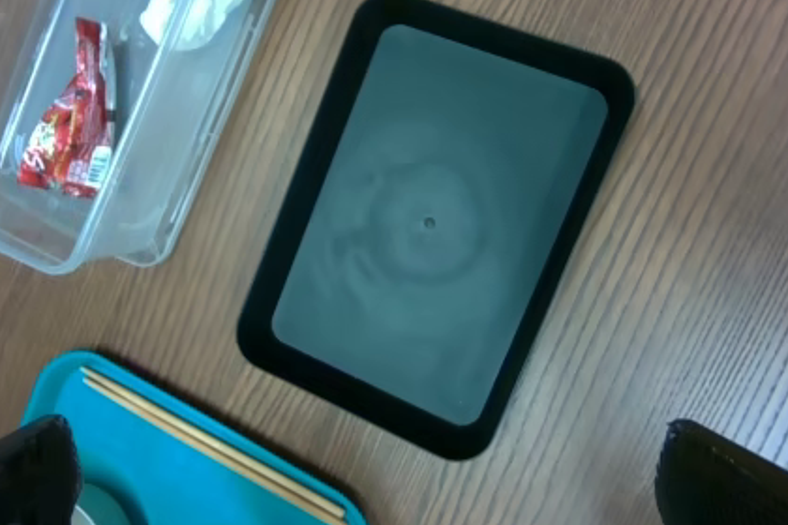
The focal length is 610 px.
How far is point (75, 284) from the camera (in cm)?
50.0
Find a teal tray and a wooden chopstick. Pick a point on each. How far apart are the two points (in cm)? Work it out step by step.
Teal tray: pixel (201, 510), depth ~ 47.3 cm
Wooden chopstick: pixel (239, 462), depth ~ 46.0 cm
Gap across the image ~ 5.4 cm
Depth gap = 47.3 - 46.0 = 1.3 cm
Straight-line distance = sqrt(gap across the image**2 + depth gap**2) = sqrt(5.4**2 + 1.3**2) = 5.6 cm
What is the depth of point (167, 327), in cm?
48.1
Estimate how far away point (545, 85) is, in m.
0.411
